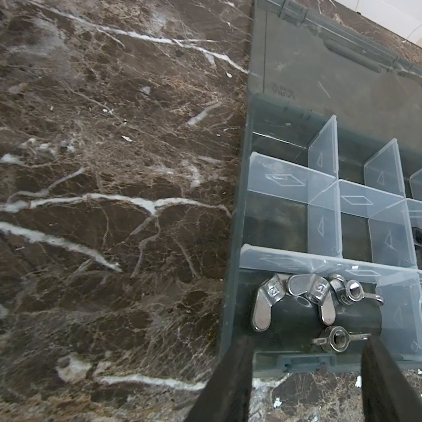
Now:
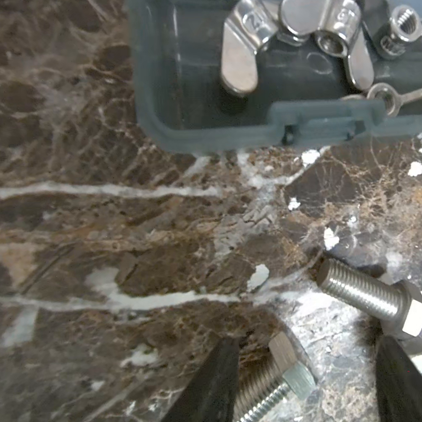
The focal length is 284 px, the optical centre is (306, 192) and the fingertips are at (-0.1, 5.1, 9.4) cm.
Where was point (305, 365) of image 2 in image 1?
out of view
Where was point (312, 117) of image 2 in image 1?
[299, 362]
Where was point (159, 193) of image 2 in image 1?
[197, 387]
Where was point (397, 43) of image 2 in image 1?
[349, 299]
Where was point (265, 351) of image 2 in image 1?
out of view
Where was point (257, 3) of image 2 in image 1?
[277, 281]
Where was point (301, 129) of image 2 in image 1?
[293, 367]
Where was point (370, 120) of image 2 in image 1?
[328, 364]
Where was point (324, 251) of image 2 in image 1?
out of view
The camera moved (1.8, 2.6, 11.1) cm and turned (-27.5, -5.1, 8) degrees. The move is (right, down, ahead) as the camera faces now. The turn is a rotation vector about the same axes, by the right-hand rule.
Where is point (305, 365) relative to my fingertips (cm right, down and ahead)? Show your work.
Same point in image 1: out of view, so can't triangulate
Estimated depth ≈ 11.4 cm
Right of the camera ≈ 0.0 cm
Down from the camera ≈ 6.5 cm
Offset = (right, down, depth) − fingertips = (0.0, 6.5, 11.4) − (-0.1, 5.1, 9.4) = (0.1, 1.4, 2.0) cm
Between the fingers? no
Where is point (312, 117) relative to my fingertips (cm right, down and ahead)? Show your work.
Same point in image 1: (299, 362)
Lens distortion: small, but non-square pixels can throw off triangulation
Estimated depth ≈ 8.8 cm
Right of the camera = (x − centre x) × depth ÷ focal length = (312 − 306) × 8.8 ÷ 284 = 0.2 cm
Down from the camera = (y − centre y) × depth ÷ focal length = (117 − 192) × 8.8 ÷ 284 = -2.3 cm
Offset = (right, down, depth) − fingertips = (0.2, -2.3, 8.8) − (-0.1, 5.1, 9.4) = (0.3, -7.4, -0.6) cm
Between the fingers? no
